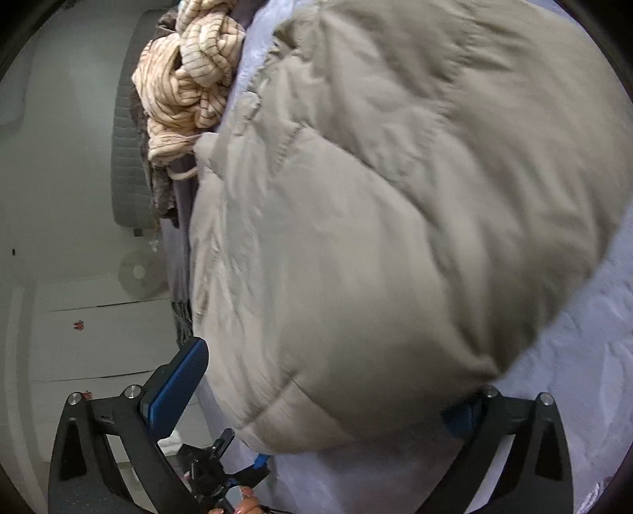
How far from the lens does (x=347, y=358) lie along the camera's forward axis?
0.252ft

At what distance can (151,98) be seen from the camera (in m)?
0.362

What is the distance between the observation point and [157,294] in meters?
1.954

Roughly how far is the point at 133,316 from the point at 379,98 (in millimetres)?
2441

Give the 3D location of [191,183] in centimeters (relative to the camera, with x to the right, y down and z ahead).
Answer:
(-33.1, -24.1, 59.7)

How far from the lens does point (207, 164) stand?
22.7cm

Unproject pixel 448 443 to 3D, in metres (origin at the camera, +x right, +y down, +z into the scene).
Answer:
(0.085, 0.107, 0.102)

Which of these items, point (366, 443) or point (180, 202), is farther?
point (180, 202)

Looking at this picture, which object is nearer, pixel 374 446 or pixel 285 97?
pixel 285 97

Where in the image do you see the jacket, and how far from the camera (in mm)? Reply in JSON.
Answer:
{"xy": [395, 237], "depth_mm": 65}

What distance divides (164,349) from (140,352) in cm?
25.0

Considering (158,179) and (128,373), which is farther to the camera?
(128,373)

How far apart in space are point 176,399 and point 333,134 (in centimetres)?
12.1

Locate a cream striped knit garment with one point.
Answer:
[193, 71]

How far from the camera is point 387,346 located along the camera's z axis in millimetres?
66

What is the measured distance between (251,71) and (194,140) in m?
0.289

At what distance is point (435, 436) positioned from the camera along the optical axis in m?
0.111

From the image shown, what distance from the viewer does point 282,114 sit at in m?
0.115

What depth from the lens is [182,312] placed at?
34.93 inches
